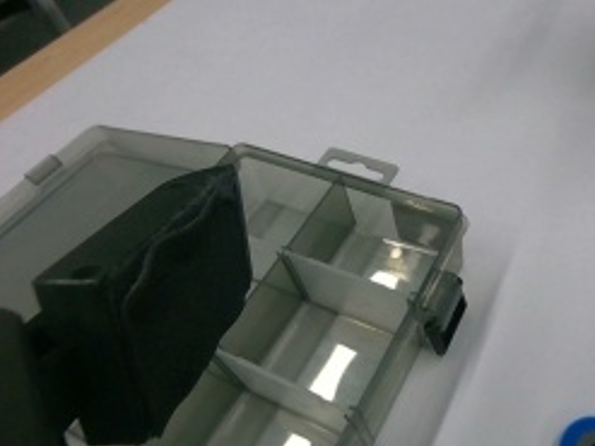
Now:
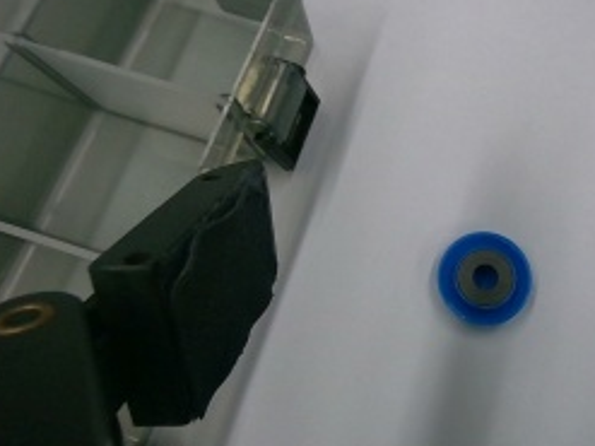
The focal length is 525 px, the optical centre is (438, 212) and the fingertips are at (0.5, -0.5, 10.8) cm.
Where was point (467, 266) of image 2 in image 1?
[583, 444]
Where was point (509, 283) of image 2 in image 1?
out of view
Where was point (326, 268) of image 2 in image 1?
[465, 437]
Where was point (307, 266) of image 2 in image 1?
[451, 434]
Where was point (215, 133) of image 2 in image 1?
[399, 323]
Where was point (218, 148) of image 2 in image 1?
[402, 330]
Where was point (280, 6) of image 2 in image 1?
[450, 239]
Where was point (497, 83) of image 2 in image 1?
out of view
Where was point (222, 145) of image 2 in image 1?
[405, 329]
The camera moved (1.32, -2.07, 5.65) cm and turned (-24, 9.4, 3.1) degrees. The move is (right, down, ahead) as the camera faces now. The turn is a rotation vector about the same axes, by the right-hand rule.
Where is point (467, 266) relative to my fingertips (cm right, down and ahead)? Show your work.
Match in image 1: (583, 444)
Lens distortion: small
Corrected for the turn = (583, 444) rotated by (24, -9.4, -3.1) degrees = (490, 202)
Disparity in y = 202 - 266 = -64 px
Pixels from centre = 202 - 212 = -10 px
Depth = (focal length * move down - pixels from centre * move ahead) / disparity = (525 * (-2.07) - (-10) * 5.65) / (-64) = (-1086.75 - (-56.5)) / (-64) = -1030.25 / (-64) = 16.1 cm
Right of the camera = (x - centre x) * depth / focal length = (467 - 438) * 16.1 / 525 = 0.9 cm
Down from the camera = (y - centre y) * depth / focal length = (266 - 212) * 16.1 / 525 = 1.7 cm
Offset = (right, down, depth) - fingertips = (0.9, 1.7, 16.1) - (0.5, -0.5, 10.8) = (0.4, 2.2, 5.3) cm
Is that point where the fingertips would close? no
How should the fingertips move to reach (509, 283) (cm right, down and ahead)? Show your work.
Match in image 1: out of view, so can't triangulate
Depth ~ 16.5 cm
Right of the camera = (x - centre x) * depth / focal length = (509 - 438) * 16.5 / 525 = 2.2 cm
Down from the camera = (y - centre y) * depth / focal length = (283 - 212) * 16.5 / 525 = 2.2 cm
Offset = (right, down, depth) - fingertips = (2.2, 2.2, 16.5) - (0.5, -0.5, 10.8) = (1.7, 2.7, 5.7) cm
Is that point where the fingertips would close? no
